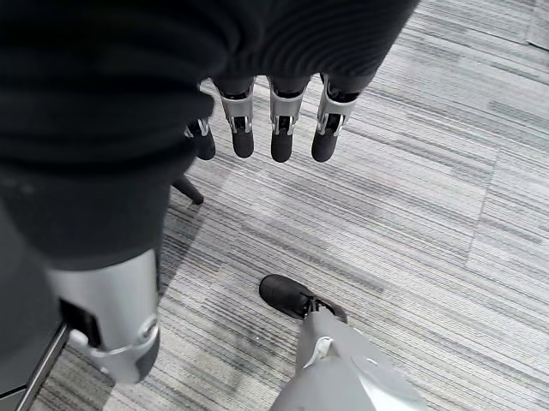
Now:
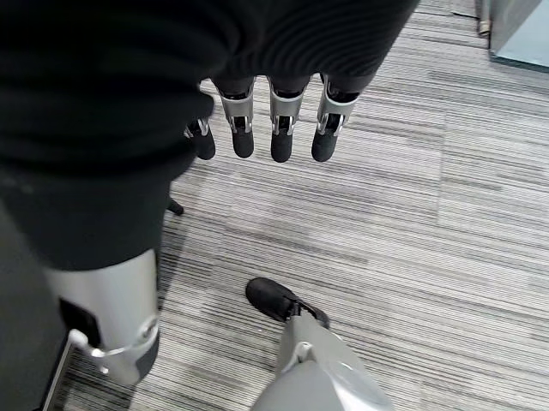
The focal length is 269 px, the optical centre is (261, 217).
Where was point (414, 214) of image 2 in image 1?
[443, 251]
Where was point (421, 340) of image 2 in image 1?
[421, 382]
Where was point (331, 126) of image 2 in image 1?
on the gripper
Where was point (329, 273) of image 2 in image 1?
[340, 295]
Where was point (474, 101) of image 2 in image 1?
[532, 142]
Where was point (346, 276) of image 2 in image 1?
[357, 302]
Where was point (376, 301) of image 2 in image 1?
[383, 334]
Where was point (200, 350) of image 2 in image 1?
[194, 345]
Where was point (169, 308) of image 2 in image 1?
[171, 296]
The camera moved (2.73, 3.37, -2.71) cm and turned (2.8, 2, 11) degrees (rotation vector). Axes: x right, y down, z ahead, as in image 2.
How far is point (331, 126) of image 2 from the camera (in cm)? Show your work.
Match in image 1: it moves with the camera, so can't triangulate
Depth ≈ 18.1 cm
